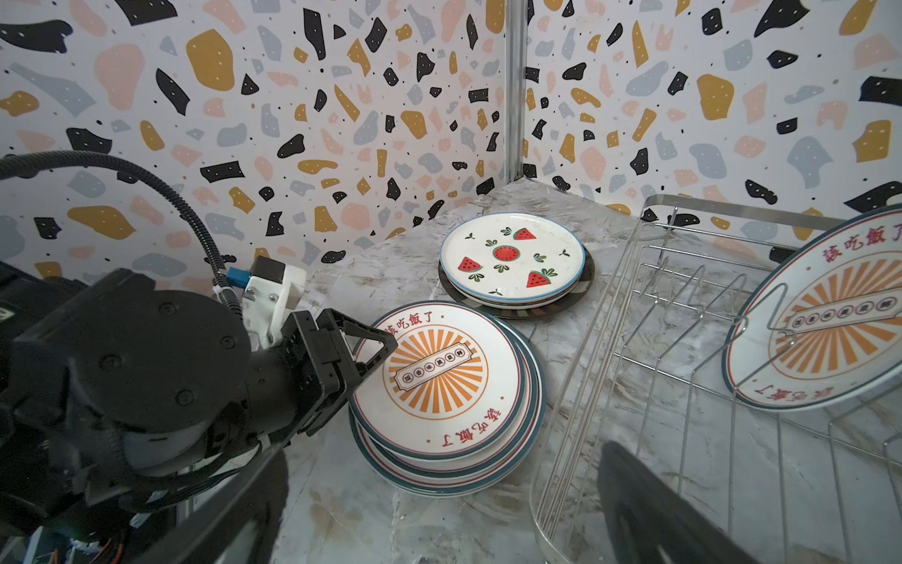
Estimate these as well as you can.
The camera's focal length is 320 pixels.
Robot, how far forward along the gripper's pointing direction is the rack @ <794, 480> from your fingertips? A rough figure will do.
Approximately 4 in.

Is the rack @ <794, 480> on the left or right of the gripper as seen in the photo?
right

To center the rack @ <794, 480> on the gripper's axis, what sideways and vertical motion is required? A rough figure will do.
11 in right and 6 in down.

